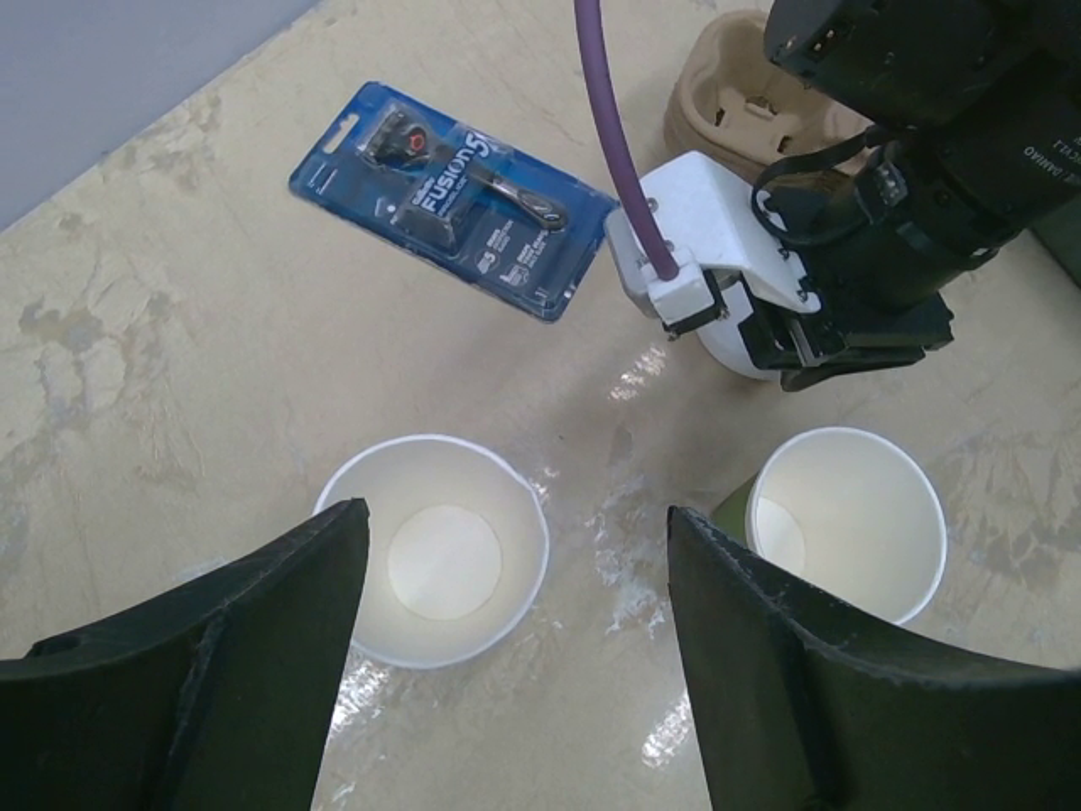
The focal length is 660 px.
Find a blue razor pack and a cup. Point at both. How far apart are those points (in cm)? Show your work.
Blue razor pack: pixel (396, 168), depth ≈ 43.0 cm
Cup: pixel (460, 531), depth ≈ 35.1 cm
Difference across the image ≈ 22.9 cm
Depth difference = 43.0 - 35.1 = 7.9 cm
Distance = √(difference across the image² + depth difference²) = √(22.9² + 7.9²) = 24.2 cm
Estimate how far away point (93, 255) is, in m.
0.400
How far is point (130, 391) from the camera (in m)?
0.378
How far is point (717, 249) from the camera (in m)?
0.228
